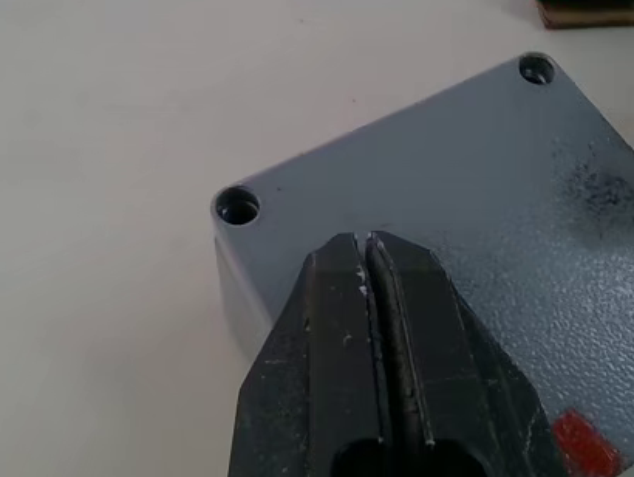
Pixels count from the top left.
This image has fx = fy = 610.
Give me the depth of the flat grey plastic lid at 535,222.

11.1 cm

Which one is closer to the lens, the spot at pixel 344,305 or the spot at pixel 546,200, in this image?

the spot at pixel 344,305

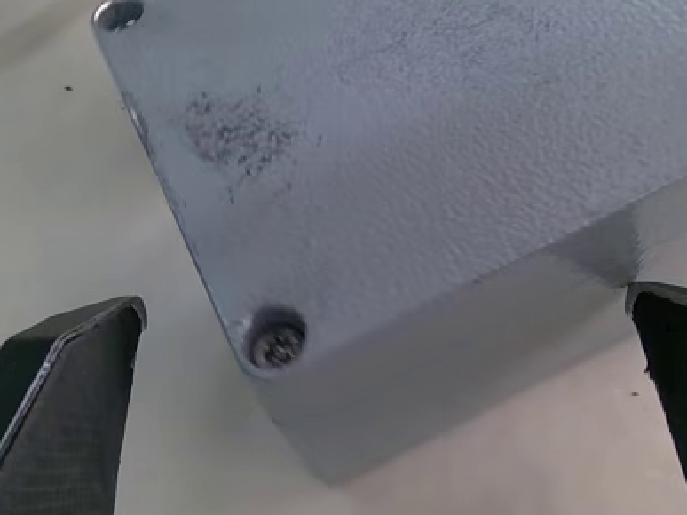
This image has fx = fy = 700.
Give me the depth of the lid at 451,59.

9.7 cm

